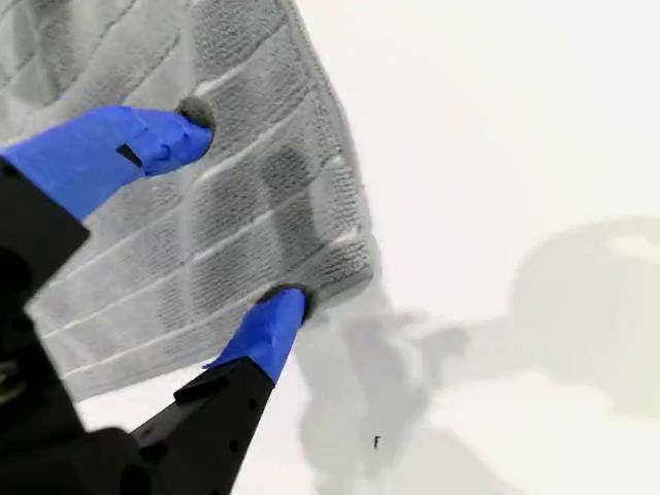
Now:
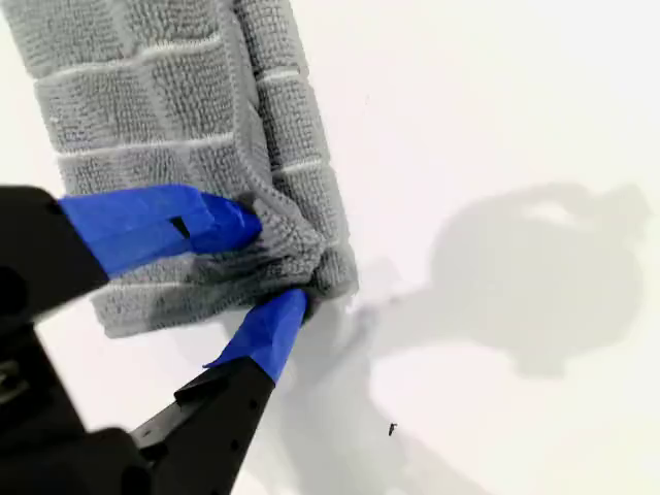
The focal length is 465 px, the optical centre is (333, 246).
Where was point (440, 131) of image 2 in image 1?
[416, 187]
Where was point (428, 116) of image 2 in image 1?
[403, 175]
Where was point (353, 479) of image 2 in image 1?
out of view
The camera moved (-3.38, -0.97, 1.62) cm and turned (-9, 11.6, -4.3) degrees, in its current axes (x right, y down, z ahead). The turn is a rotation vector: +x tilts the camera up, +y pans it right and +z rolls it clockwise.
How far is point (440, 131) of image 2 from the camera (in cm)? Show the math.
Same point in image 1: (416, 187)
Lens distortion: small
With the camera's turn undone = (416, 187) rotated by (9, -11.6, 4.3) degrees = (329, 115)
Shift in x = 329 - 440 = -111 px
Pixels from centre = 329 - 333 = -4 px
Depth = (focal length · move right - pixels from centre · move ahead) / shift = (465 · (-3.38) - (-4) · 1.62) / (-111) = (-1571.7 - (-6.48)) / (-111) = -1565.22 / (-111) = 14.1 cm
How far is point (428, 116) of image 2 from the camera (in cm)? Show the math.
Same point in image 1: (403, 175)
Lens distortion: small
With the camera's turn undone = (403, 175) rotated by (9, -11.6, 4.3) degrees = (317, 101)
Shift in x = 317 - 428 = -111 px
Pixels from centre = 317 - 333 = -16 px
Depth = (focal length · move right - pixels from centre · move ahead) / shift = (465 · (-3.38) - (-16) · 1.62) / (-111) = (-1571.7 - (-25.92)) / (-111) = -1545.78 / (-111) = 13.9 cm
